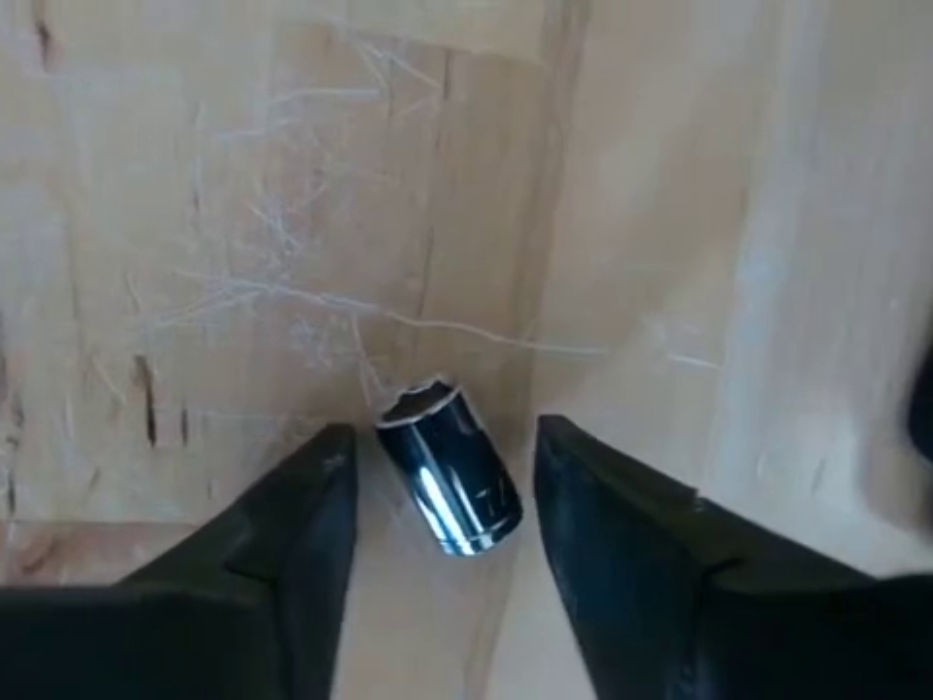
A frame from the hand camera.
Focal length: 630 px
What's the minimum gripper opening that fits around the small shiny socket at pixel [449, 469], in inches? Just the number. 0.6
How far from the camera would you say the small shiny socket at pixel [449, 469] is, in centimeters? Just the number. 9.9
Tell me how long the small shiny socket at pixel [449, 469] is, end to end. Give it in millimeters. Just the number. 29
